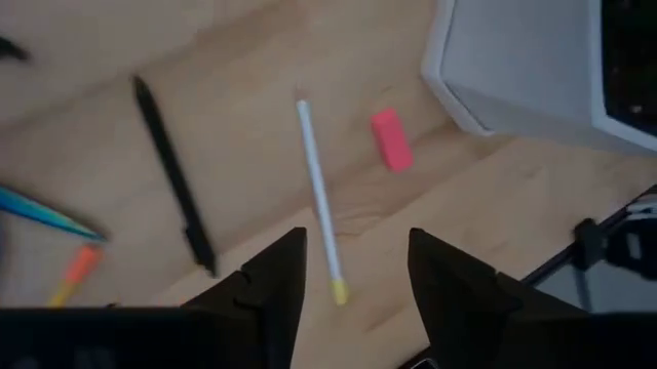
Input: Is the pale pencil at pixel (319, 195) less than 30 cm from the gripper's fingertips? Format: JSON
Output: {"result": true}
